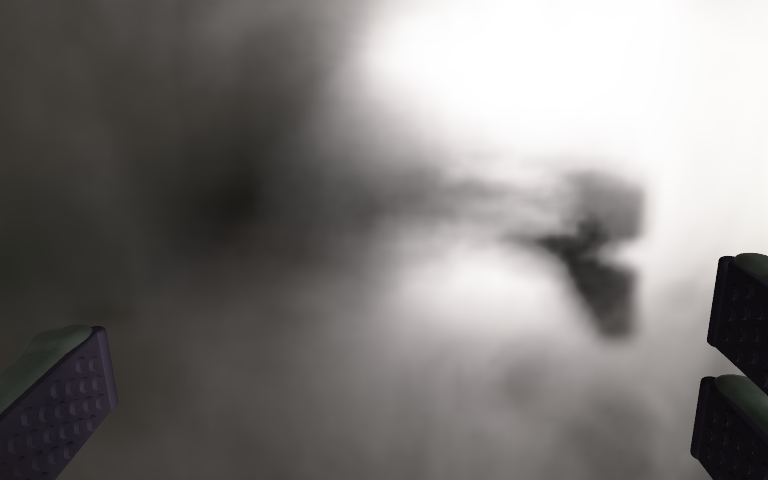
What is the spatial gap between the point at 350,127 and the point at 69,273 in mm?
76

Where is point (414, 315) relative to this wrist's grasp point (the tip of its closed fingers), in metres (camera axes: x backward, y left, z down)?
(-0.027, -0.003, -0.006)

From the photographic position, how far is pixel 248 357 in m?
0.16

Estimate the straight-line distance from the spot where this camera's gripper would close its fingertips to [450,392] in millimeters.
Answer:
39

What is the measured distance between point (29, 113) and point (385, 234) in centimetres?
8.3

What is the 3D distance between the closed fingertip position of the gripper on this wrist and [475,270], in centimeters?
3.4

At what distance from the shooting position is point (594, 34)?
13.5 centimetres

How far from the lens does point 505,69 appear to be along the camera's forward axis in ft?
0.45

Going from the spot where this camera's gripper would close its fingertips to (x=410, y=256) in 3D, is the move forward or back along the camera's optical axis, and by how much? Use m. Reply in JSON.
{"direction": "forward", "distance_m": 0.022}

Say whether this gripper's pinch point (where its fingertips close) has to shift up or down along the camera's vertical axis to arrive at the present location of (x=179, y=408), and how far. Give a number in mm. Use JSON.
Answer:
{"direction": "down", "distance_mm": 19}

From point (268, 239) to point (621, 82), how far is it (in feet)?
0.29

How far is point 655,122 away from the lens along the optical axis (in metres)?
0.14

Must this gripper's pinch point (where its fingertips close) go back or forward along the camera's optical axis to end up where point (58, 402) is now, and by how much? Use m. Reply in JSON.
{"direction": "back", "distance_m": 0.018}

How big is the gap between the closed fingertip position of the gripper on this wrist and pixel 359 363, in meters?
0.03

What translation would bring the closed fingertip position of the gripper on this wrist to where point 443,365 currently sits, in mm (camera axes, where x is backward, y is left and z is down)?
(-31, -11, 7)

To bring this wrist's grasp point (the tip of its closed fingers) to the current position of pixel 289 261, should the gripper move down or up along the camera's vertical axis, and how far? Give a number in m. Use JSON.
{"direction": "up", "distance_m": 0.020}

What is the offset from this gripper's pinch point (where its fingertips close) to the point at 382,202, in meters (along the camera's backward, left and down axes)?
(-0.018, 0.005, -0.034)

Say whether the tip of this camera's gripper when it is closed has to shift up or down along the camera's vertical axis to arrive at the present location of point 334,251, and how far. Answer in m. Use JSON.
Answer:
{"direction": "up", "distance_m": 0.022}

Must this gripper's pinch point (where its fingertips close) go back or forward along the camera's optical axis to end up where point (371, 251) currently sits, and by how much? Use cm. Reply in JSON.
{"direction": "forward", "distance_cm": 2.1}

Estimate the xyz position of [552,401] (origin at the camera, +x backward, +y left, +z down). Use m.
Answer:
(-0.164, -0.044, 0.042)
